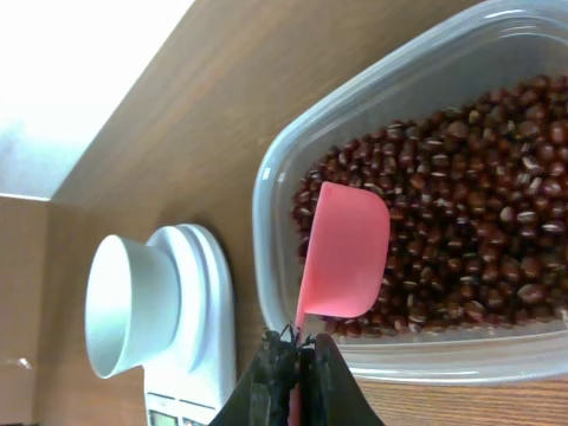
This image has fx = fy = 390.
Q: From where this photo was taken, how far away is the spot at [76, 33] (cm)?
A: 53.3
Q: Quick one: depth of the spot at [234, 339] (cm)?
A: 32.7
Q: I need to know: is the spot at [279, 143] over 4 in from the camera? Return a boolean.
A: true
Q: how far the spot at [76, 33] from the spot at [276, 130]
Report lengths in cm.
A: 38.6
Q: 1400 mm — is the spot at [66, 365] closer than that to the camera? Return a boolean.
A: true
